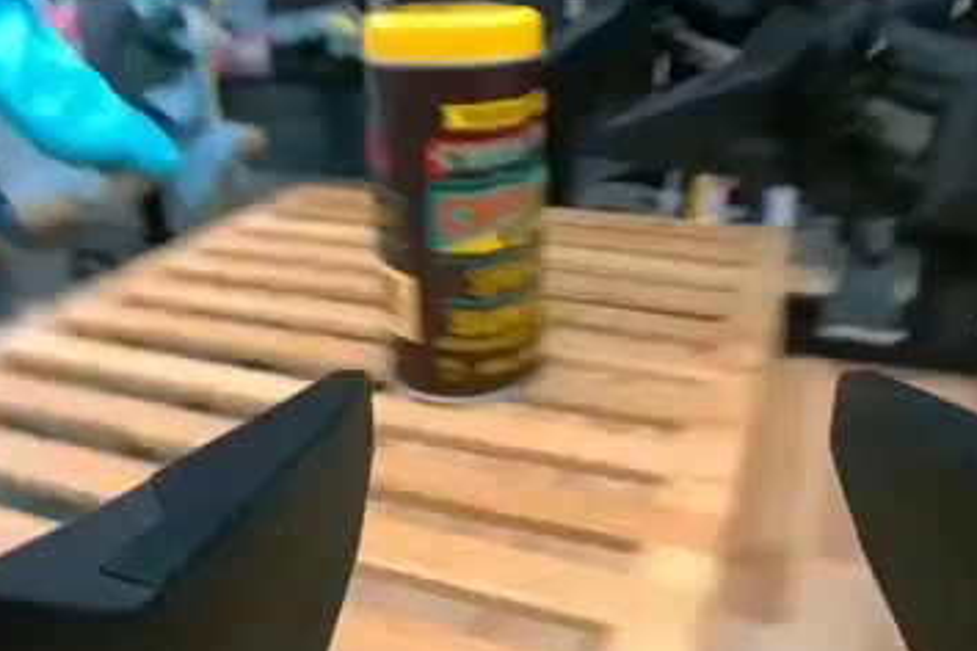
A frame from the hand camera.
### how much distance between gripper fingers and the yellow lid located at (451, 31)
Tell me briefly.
Measured at the fingertips, my distance to the yellow lid located at (451, 31) is 13.3 cm.

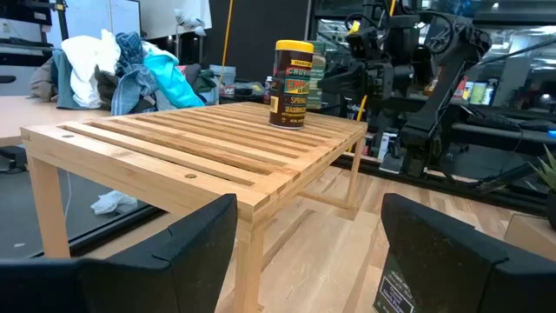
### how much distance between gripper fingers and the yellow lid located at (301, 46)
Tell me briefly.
Measured at the fingertips, my distance to the yellow lid located at (301, 46) is 28.2 cm.

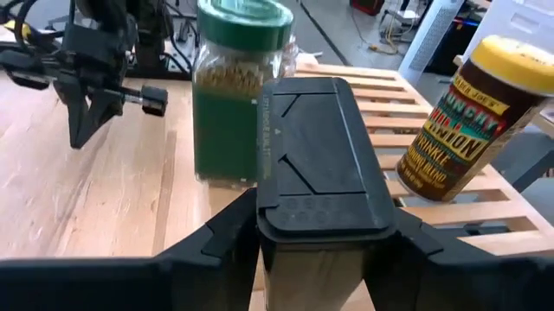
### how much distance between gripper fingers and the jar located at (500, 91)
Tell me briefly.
Measured at the fingertips, my distance to the jar located at (500, 91) is 13.5 cm.

